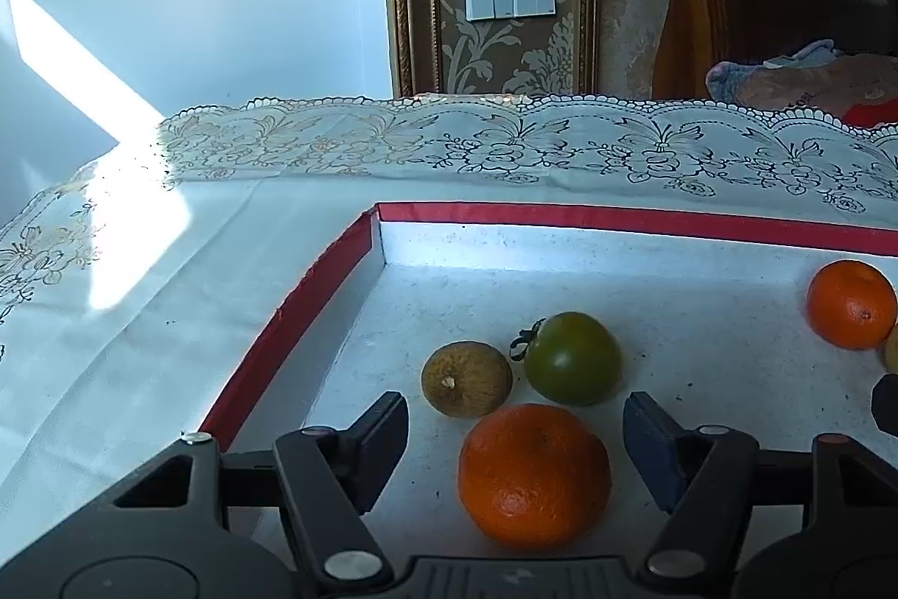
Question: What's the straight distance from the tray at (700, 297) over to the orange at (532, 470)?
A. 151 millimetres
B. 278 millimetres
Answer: A. 151 millimetres

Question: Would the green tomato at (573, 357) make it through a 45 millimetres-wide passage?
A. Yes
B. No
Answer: A. Yes

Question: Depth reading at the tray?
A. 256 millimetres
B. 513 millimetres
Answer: A. 256 millimetres

